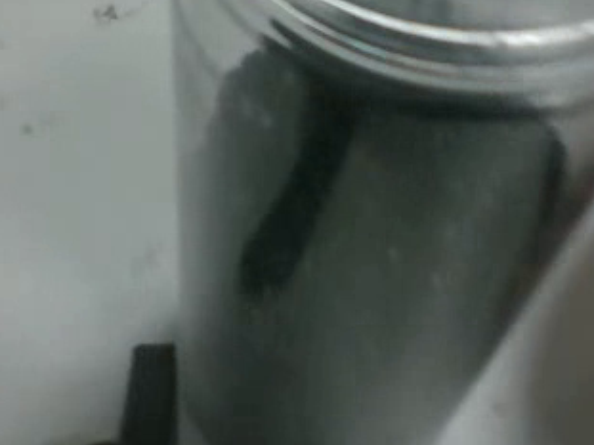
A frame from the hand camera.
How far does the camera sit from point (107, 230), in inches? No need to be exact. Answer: I'd estimate 11 inches.
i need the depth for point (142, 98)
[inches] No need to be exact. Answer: The depth is 12 inches.
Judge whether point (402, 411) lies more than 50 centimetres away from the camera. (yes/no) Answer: No
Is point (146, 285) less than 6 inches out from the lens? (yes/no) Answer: No
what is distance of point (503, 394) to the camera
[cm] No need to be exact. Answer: I'd say 27 centimetres.
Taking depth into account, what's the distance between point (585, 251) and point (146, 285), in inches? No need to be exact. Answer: ~4 inches
